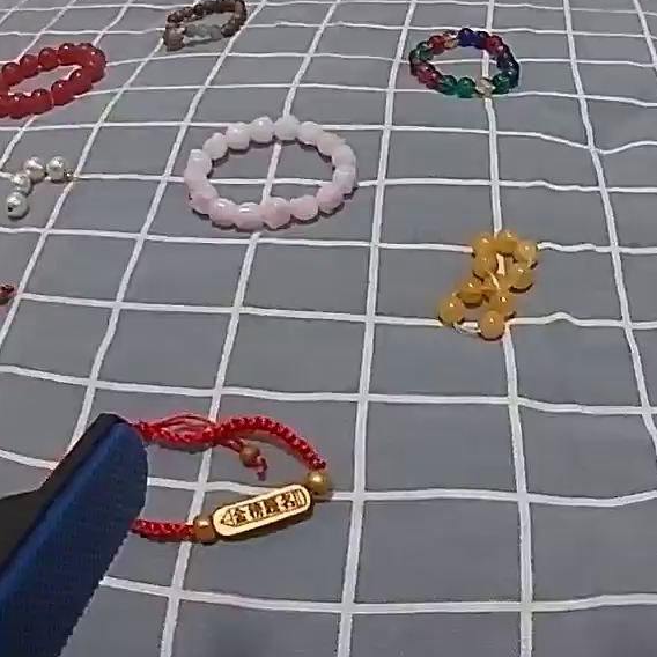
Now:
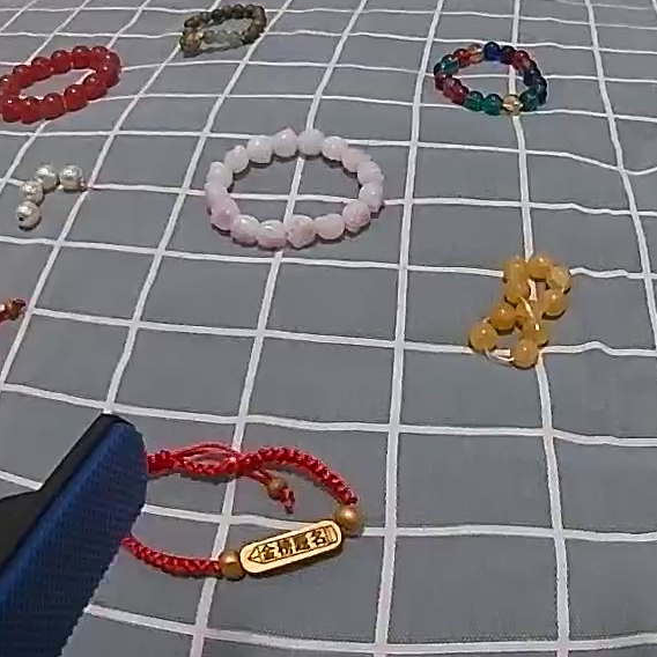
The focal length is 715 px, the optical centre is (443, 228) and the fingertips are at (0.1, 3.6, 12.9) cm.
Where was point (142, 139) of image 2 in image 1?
[126, 130]
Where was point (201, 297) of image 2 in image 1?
[181, 278]
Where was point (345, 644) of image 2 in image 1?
[313, 604]
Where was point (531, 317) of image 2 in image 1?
[499, 290]
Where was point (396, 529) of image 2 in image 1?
[363, 493]
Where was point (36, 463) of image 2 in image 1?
[24, 441]
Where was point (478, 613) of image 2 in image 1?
[444, 575]
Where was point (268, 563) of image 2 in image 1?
[240, 526]
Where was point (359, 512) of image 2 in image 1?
[327, 477]
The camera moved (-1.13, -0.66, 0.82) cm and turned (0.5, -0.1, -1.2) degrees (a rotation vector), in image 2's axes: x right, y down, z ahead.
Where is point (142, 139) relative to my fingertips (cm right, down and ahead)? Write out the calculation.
In image 1: (126, 130)
Lens distortion: too large to triangulate
Estimated depth ≈ 32.2 cm
Right of the camera ≈ -14.6 cm
Down from the camera ≈ -4.3 cm
From the fingertips = (right, down, depth) - fingertips = (-14.6, -4.3, 32.2) - (0.1, 3.6, 12.9) = (-14.7, -7.9, 19.3) cm
Would the fingertips close on that exact spot? no
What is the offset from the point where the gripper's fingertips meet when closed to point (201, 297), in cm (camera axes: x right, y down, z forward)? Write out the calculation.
In image 1: (181, 278)
Lens distortion: too large to triangulate
Estimated depth ≈ 25.8 cm
Right of the camera ≈ -9.1 cm
Down from the camera ≈ 2.6 cm
From the fingertips = (right, down, depth) - fingertips = (-9.1, 2.6, 25.8) - (0.1, 3.6, 12.9) = (-9.2, -1.0, 12.9) cm
Would the fingertips close on that exact spot? no
